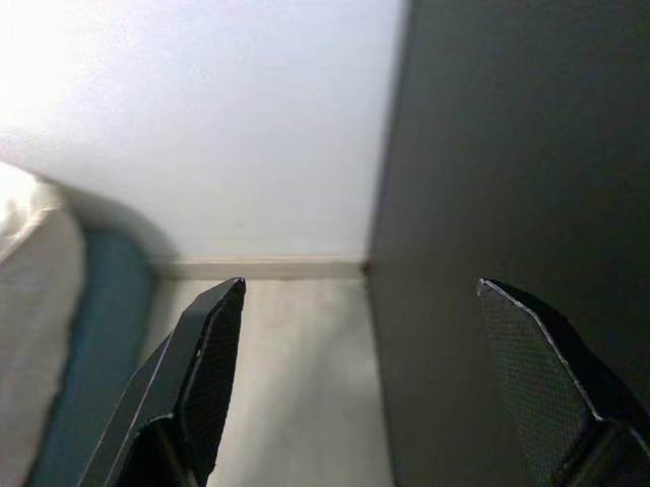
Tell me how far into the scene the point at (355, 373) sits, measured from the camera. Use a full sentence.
Seen from the camera, the point at (355, 373) lies at a depth of 32.2 in.
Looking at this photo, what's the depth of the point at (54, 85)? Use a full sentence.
The point at (54, 85) appears at a camera distance of 21.3 in.
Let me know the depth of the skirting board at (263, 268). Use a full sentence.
Along the camera's viewing axis, the skirting board at (263, 268) is 35.0 in out.
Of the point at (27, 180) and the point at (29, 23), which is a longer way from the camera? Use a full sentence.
As for the point at (27, 180) and the point at (29, 23), the farther away is the point at (27, 180).
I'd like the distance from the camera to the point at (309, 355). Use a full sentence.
Measured from the camera, the point at (309, 355) is 33.0 in away.
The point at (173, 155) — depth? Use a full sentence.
The image puts the point at (173, 155) at a depth of 25.3 in.
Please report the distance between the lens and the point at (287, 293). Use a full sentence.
The z-distance from the camera to the point at (287, 293) is 35.6 in.
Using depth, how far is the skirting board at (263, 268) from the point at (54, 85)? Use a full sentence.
The skirting board at (263, 268) and the point at (54, 85) are 19.1 in apart.
